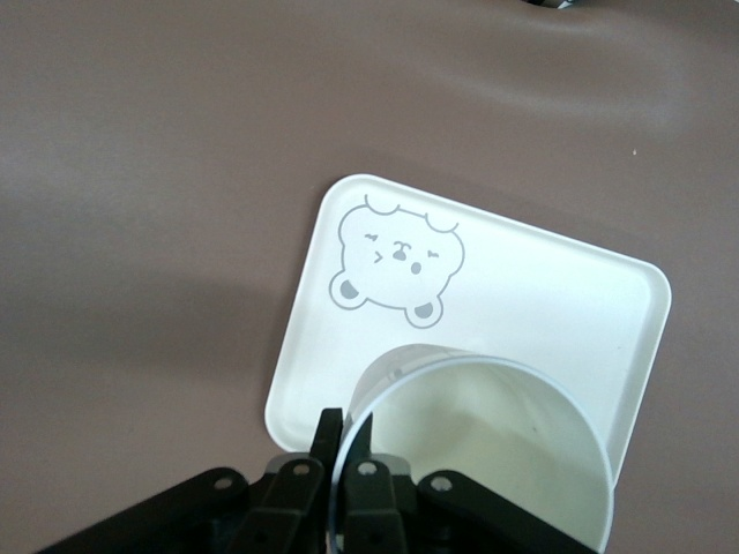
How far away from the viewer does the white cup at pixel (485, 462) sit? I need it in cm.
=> That's 19.0 centimeters.
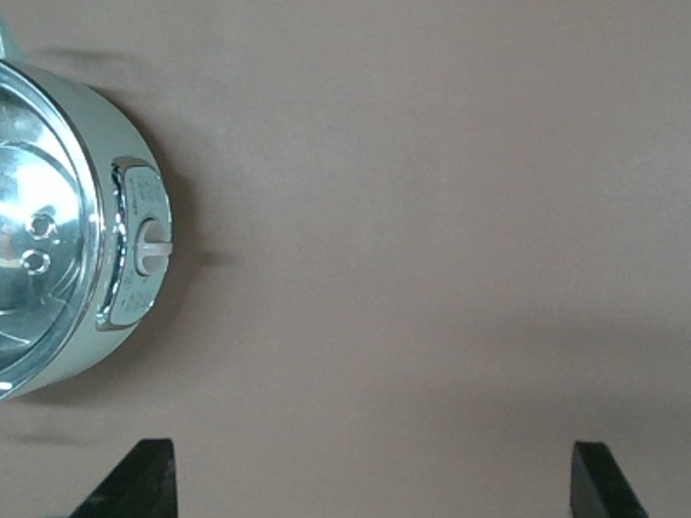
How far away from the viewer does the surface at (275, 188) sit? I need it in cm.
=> That's 56.2 centimeters.
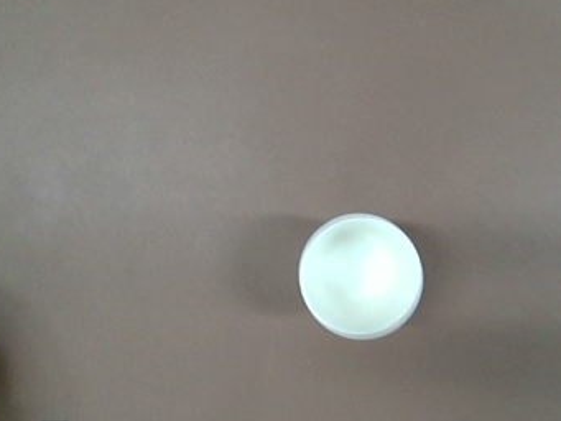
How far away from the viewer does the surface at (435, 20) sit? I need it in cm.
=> That's 47.9 centimeters.
